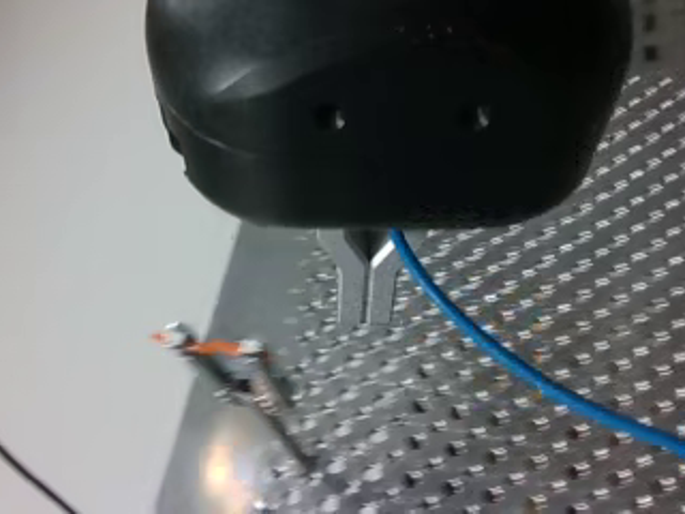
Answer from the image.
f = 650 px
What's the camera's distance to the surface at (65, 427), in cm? Looking through the camera, the surface at (65, 427) is about 37.8 cm away.
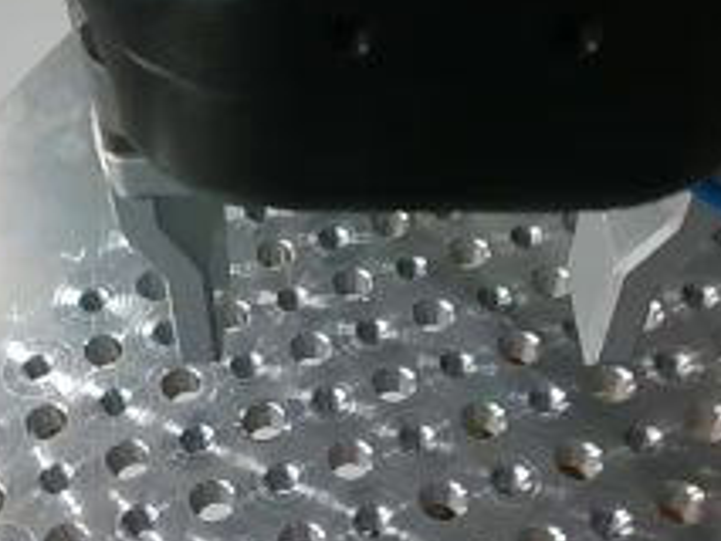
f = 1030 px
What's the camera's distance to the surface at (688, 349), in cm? Looking through the camera, the surface at (688, 349) is about 22.0 cm away.
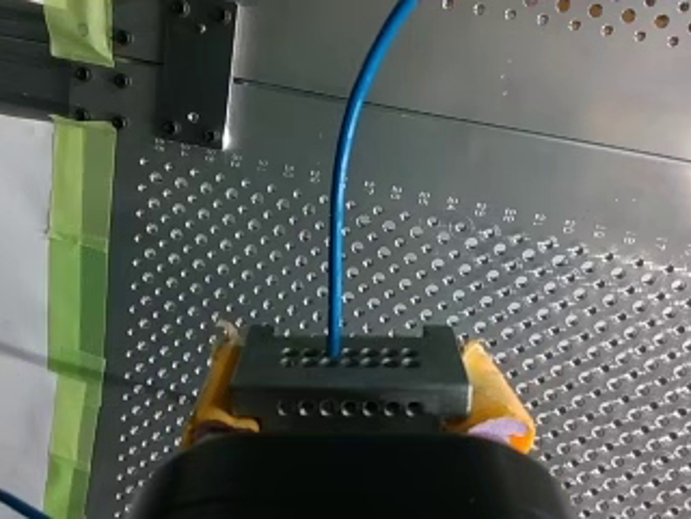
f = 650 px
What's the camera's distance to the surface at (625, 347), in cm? Looking through the camera, the surface at (625, 347) is about 46.1 cm away.
